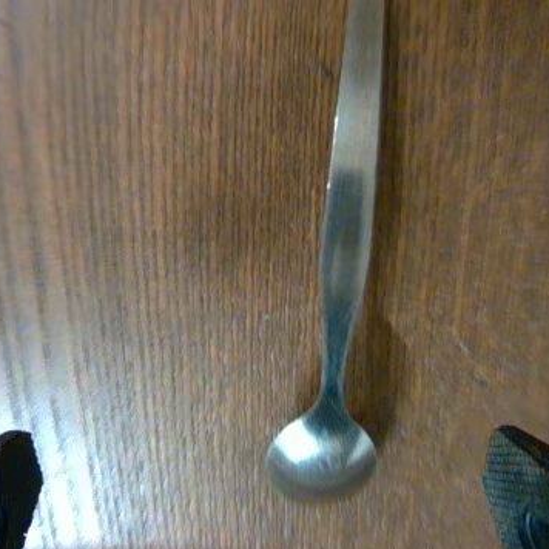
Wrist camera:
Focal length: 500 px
Sideways move to line up with the spoon seen at (323, 452), please. In inches, please. Answer: right 0.6 in
How far forward must the end effector still travel before its fingertips draw level with the spoon seen at (323, 452)? In inches, please. Answer: 1.1 in
